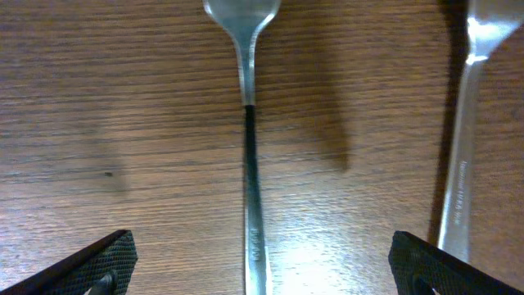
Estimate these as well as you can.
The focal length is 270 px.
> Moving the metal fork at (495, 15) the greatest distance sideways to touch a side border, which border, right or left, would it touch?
Left
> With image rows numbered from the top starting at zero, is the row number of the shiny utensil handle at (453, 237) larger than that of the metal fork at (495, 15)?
Yes
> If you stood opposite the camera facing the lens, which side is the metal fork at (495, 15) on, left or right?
Left
